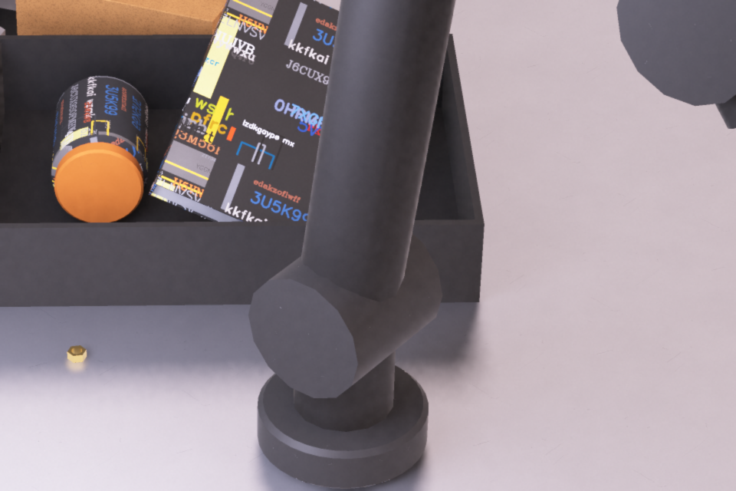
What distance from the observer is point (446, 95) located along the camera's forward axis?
231.5 centimetres

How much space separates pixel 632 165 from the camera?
229.8cm

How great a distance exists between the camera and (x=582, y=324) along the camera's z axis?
6.895 ft

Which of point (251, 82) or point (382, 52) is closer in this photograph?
point (382, 52)

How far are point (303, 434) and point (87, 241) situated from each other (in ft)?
0.876

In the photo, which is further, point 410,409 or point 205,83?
point 205,83

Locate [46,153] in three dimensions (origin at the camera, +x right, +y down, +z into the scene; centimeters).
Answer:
(-27.6, -7.9, 228.0)

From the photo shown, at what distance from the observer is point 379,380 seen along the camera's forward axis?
6.269 feet

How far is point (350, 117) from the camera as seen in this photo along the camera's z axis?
1765 mm

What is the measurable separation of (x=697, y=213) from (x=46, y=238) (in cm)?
55.7

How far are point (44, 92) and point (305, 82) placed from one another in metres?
0.275

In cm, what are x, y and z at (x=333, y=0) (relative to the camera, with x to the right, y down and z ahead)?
(-3.3, -23.3, 252.5)

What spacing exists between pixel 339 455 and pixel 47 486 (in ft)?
0.699

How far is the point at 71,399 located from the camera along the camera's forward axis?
2003mm

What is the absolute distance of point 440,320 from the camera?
82.70 inches

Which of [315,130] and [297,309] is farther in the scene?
[315,130]

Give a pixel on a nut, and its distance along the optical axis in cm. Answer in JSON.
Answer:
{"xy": [77, 354], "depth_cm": 203.8}

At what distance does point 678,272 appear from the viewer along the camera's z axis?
2165 millimetres
